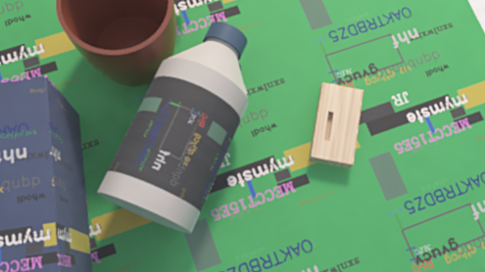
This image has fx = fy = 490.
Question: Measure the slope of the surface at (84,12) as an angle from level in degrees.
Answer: 84°

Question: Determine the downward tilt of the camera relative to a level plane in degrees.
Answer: 72°

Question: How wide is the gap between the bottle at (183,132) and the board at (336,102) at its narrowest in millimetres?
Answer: 56 mm

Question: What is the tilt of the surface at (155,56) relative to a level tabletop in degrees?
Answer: 87°

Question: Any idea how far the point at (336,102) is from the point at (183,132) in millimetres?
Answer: 132 mm

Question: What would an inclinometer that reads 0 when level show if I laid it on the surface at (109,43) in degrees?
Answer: 0°

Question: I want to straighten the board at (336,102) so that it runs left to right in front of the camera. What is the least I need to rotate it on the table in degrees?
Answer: 79°

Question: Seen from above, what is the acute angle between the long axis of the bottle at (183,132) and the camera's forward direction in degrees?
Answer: 19°

